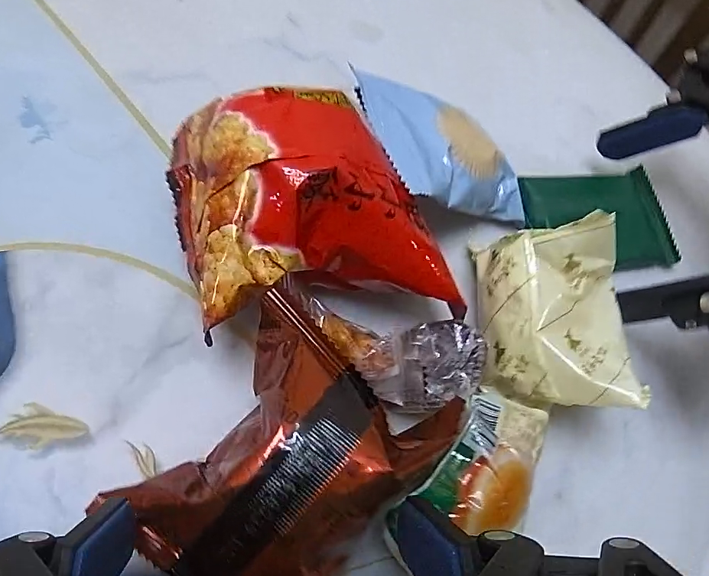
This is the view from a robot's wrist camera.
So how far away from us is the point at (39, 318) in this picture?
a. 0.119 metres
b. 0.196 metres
b
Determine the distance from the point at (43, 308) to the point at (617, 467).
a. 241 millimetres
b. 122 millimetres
a
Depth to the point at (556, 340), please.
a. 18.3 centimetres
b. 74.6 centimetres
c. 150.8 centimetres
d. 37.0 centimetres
a
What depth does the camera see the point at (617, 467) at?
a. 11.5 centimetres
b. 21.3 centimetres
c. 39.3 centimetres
b
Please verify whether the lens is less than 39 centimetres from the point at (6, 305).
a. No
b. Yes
b
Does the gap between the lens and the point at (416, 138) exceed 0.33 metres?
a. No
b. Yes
a
